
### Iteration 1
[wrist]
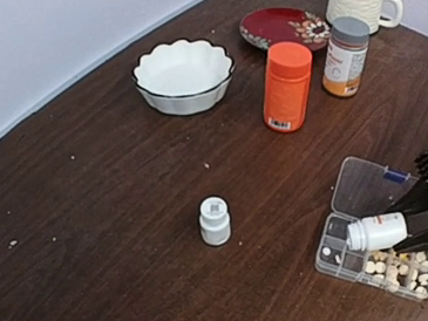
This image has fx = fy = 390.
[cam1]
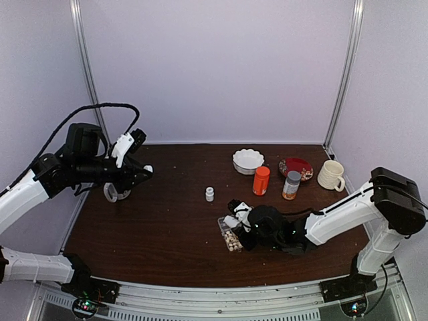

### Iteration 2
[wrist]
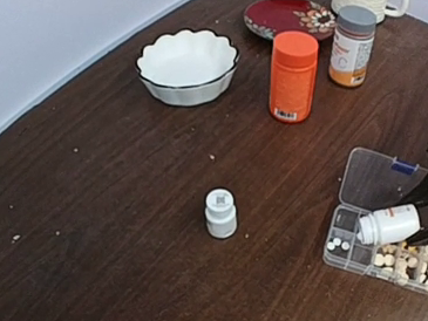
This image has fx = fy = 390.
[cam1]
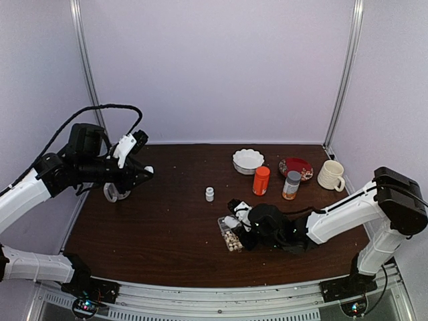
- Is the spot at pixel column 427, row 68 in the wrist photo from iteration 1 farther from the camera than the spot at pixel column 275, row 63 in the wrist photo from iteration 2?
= yes
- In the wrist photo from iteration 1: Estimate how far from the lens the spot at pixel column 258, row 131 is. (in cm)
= 51.3
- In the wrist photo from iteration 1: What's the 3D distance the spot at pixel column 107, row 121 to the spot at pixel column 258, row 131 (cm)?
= 21.0
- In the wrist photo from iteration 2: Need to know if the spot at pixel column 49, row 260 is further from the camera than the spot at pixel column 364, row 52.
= no
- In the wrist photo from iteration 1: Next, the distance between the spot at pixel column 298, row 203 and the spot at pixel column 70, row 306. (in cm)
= 27.2
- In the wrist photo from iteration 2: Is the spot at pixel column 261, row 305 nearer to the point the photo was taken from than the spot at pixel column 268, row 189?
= yes
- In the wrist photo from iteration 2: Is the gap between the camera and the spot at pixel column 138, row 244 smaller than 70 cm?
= yes
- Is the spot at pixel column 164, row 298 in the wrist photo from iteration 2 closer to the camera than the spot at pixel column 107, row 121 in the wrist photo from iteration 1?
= yes
